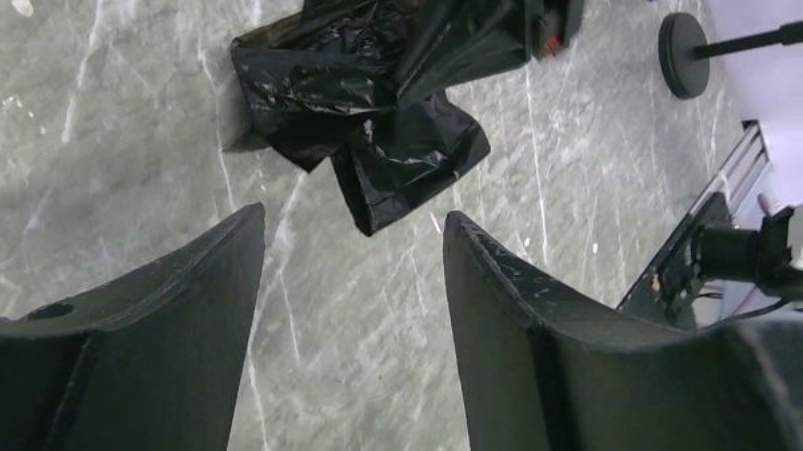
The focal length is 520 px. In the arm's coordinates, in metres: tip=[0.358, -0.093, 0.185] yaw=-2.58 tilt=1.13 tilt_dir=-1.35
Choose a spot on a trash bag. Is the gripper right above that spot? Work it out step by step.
Trash bag: pixel (315, 71)
Where the gripper would land: (187, 222)
Gap right in the picture ≈ 0.050 m
Gap up in the picture ≈ 0.083 m
Picture right, in the arm's axes = (cos(yaw), sin(yaw)) = (cos(-2.58), sin(-2.58)) = (-0.846, -0.533)
Picture up, in the arm's axes = (-sin(yaw), cos(yaw)) = (0.533, -0.846)
Move = gap right * picture right + gap up * picture up = 0.050 * (-0.846, -0.533) + 0.083 * (0.533, -0.846) = (0.002, -0.097) m
New position = tip + move = (0.358, -0.093) + (0.002, -0.097) = (0.360, -0.190) m
Distance to move = sqrt(0.002^2 + (-0.097)^2) = 0.097 m
Lined up (within 0.02 m)? 0.097 >= 0.02, so no
